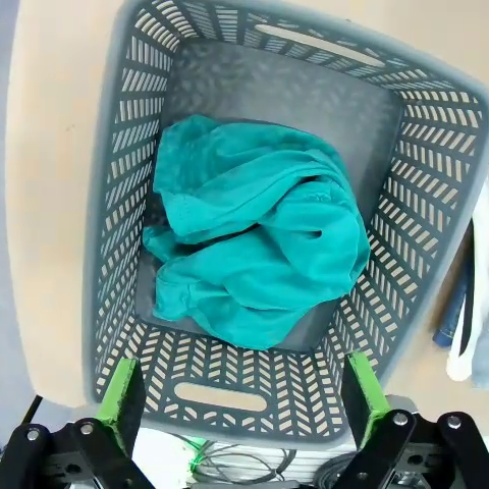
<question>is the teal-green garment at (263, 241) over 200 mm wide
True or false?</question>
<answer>false</answer>
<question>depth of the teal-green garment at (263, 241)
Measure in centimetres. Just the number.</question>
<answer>27</answer>
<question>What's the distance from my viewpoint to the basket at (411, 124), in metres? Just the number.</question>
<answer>0.27</answer>
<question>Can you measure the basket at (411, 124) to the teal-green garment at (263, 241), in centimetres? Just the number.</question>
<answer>16</answer>
